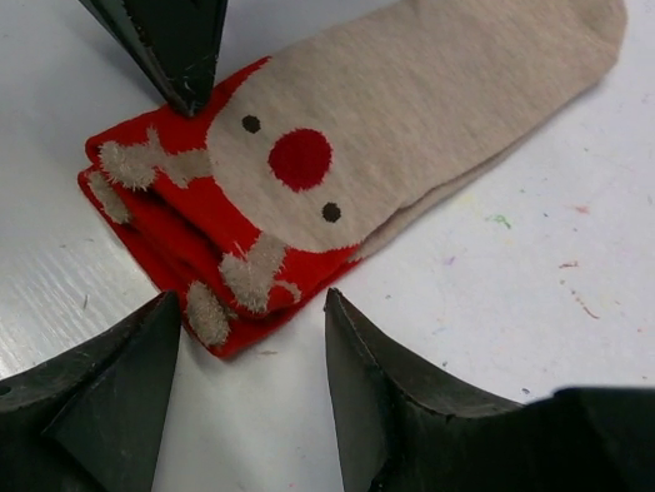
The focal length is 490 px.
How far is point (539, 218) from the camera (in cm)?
19.4
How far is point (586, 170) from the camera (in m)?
0.207
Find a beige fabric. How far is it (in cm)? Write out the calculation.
Pixel: (423, 90)
Opposite edges: (370, 15), (482, 172)
Size in the image = √((482 − 370)² + (172 − 15)²) = 193 px
Actual size ≈ 8.2 cm
Depth = focal length × actual size ÷ size in the image = 490 × 8.2 ÷ 193 = 20.8 cm
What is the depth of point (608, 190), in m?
0.205
